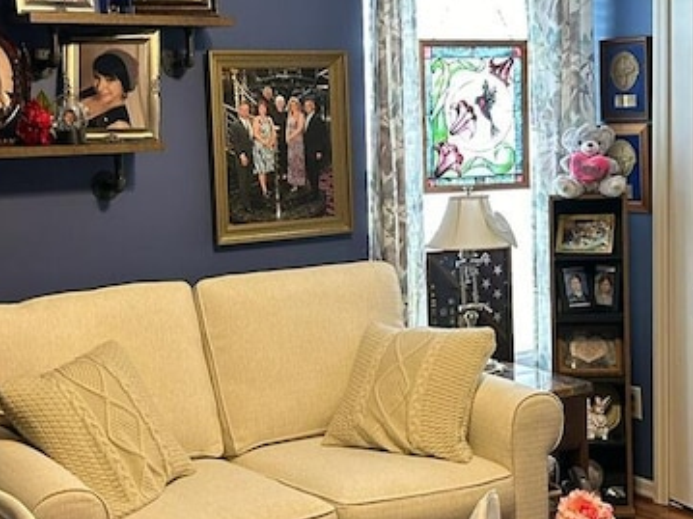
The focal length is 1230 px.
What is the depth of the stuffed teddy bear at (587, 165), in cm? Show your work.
Edge pixels: (595, 123), (595, 196)
Actual size ~ 28.0 cm
Apparent size = 196 - 123 = 73 px
Distance = focal length * actual size / apparent size = 1230 * 28.0 / 73 = 471.8 cm
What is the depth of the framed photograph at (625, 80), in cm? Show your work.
Edge pixels: (625, 37), (625, 124)
Actual size ~ 34.9 cm
Apparent size = 124 - 37 = 87 px
Distance = focal length * actual size / apparent size = 1230 * 34.9 / 87 = 493.4 cm
